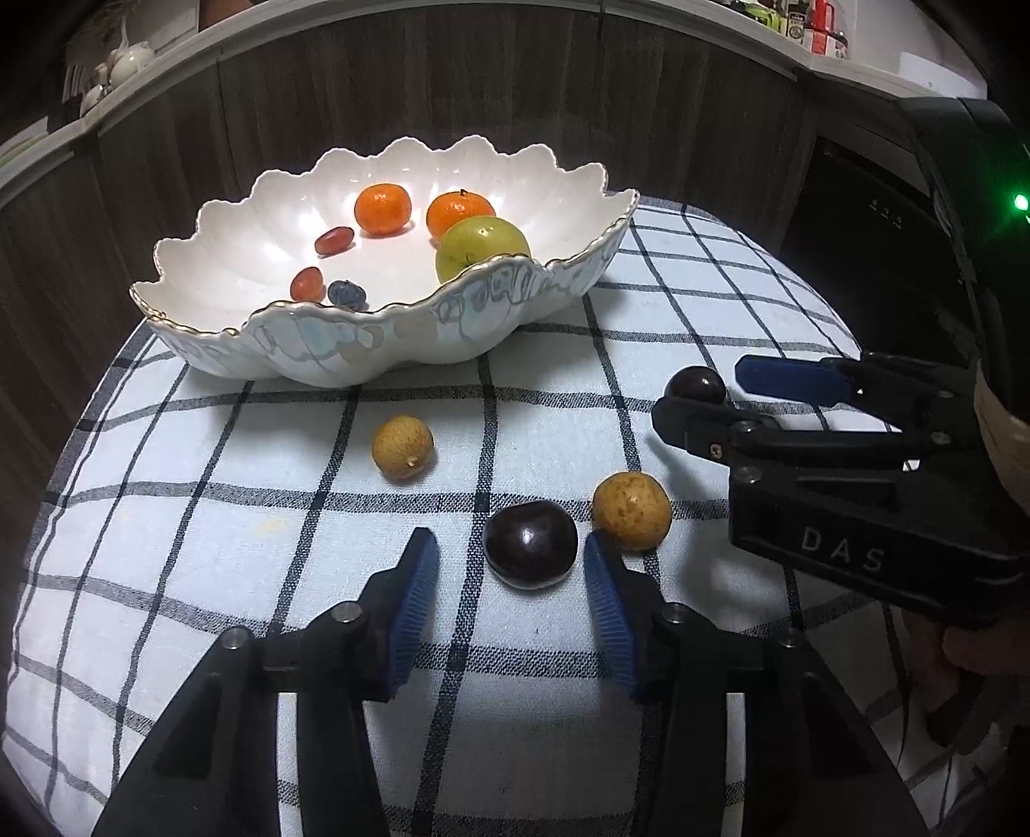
[request] Give the blueberry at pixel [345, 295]'s coordinates in the camera frame, in inches, with axes x right, y down, z forward.
[reply] (-3.4, -2.9, 7.2)
